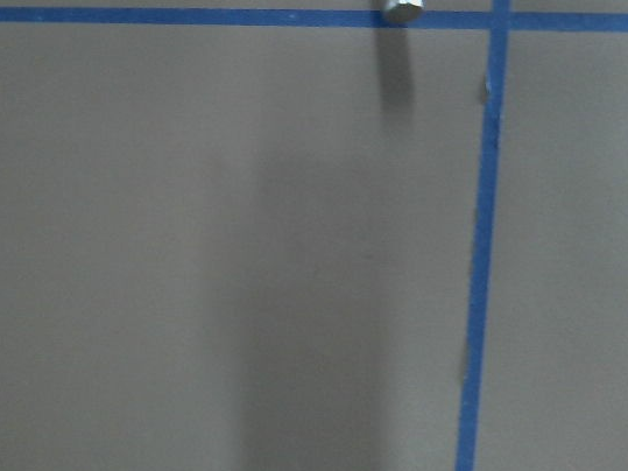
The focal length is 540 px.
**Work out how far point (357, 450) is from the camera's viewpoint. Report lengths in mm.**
321 mm from the camera.

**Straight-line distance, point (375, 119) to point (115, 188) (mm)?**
roughly 169 mm

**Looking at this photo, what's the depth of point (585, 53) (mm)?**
I'd say 295 mm.

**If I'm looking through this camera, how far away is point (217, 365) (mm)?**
About 333 mm.

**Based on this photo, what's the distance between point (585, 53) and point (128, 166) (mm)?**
Approximately 275 mm.

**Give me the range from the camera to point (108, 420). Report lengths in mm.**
Close to 346 mm.

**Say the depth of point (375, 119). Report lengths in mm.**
Around 313 mm.

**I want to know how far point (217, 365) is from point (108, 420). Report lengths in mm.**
Somewhere around 83 mm.

